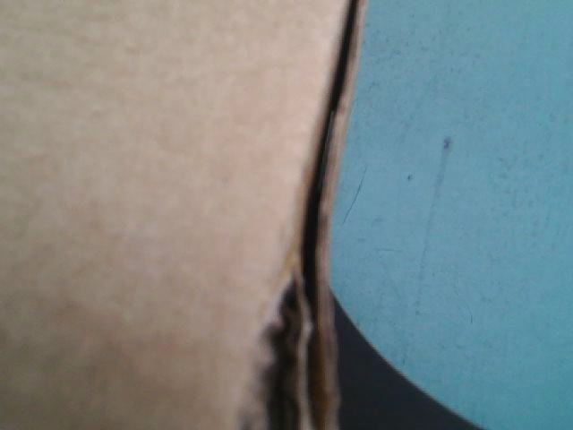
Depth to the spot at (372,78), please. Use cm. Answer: 32.9 centimetres
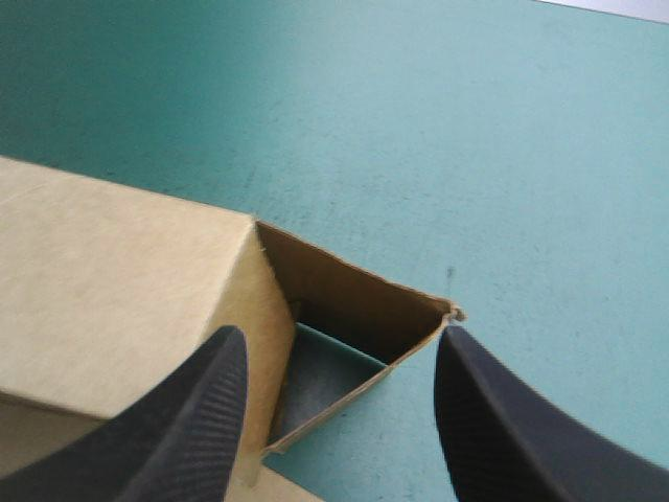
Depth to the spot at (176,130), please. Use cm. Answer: 48.4 centimetres
